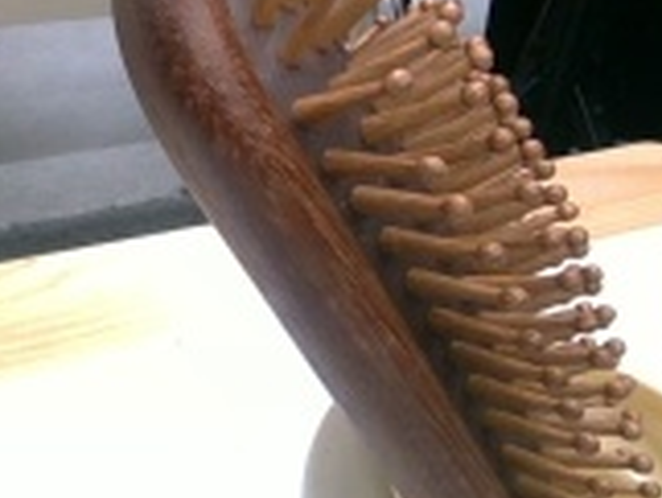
- distance from camera to the spot at (466, 253): 0.11 meters
- depth to the spot at (396, 113): 0.10 meters
- the spot at (384, 67)-the spot at (573, 347) closer to camera: The spot at (384, 67)
- depth to the spot at (43, 154): 1.60 meters
